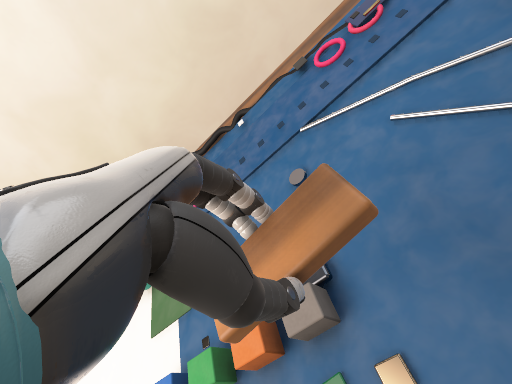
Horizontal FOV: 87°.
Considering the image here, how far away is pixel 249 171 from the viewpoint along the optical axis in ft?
2.130

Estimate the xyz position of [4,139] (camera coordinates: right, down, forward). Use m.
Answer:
(-1.225, -0.256, 1.324)

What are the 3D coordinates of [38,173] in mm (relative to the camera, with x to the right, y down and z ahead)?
(-1184, -101, 1480)

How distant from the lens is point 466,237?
1.052ft

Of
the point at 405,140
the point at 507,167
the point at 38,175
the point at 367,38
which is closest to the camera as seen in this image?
the point at 507,167

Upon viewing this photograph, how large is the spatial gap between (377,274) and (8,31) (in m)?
1.531

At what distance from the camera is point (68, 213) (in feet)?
0.199

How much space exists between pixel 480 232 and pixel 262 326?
304 millimetres

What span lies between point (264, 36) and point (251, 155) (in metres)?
0.927

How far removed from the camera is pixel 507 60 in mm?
381

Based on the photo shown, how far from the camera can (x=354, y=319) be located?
0.360m

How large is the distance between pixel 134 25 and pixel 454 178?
1316mm

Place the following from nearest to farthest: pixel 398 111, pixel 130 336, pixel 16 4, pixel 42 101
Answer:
pixel 398 111 < pixel 130 336 < pixel 16 4 < pixel 42 101

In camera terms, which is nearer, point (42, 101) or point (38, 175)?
point (42, 101)

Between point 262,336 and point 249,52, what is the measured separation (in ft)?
4.323

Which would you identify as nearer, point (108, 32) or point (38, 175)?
point (108, 32)

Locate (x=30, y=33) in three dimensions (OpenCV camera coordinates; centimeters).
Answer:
(-90.5, -63.6, 109.1)

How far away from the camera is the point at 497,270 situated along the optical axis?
290mm

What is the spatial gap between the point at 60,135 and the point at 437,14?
159.1 centimetres

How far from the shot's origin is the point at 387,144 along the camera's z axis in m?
0.446

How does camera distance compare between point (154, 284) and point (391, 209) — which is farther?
point (391, 209)

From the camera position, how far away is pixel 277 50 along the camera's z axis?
1.377 metres

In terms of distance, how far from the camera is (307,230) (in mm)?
167
